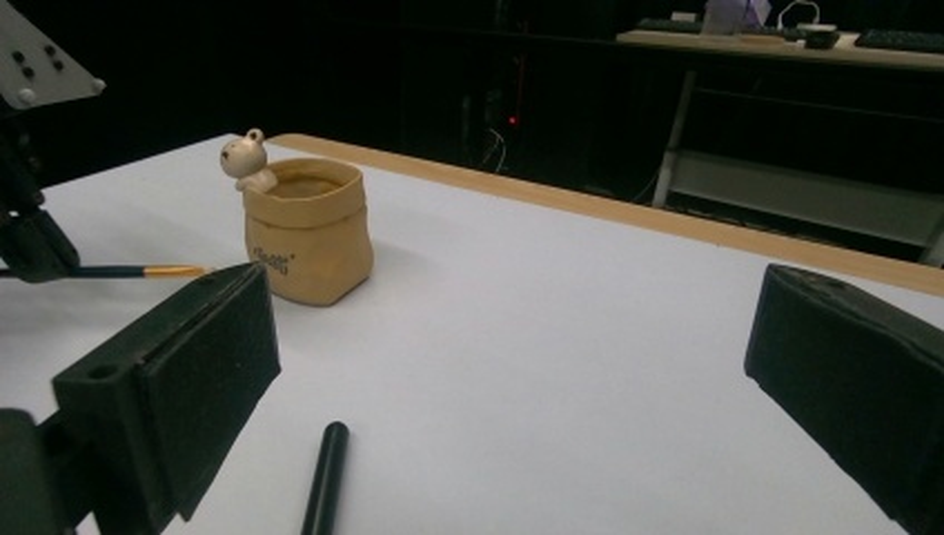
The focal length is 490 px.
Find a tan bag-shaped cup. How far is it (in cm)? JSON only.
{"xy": [310, 239], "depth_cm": 29.1}
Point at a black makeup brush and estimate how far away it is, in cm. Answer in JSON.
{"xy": [323, 475], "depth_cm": 20.0}
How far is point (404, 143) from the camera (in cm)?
150.2
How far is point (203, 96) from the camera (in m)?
1.263
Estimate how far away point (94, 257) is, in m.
0.367
